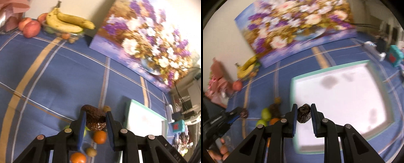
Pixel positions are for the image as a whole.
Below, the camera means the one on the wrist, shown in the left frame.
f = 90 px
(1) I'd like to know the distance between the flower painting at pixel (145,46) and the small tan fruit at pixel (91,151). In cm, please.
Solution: 42.0
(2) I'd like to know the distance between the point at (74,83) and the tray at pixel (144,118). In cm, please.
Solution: 28.8
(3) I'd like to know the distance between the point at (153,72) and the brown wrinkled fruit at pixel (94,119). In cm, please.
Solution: 43.4
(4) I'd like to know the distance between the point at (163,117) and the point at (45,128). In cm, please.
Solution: 47.3
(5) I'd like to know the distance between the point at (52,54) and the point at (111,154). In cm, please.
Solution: 35.7
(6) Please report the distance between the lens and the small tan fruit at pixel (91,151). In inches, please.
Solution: 6.3
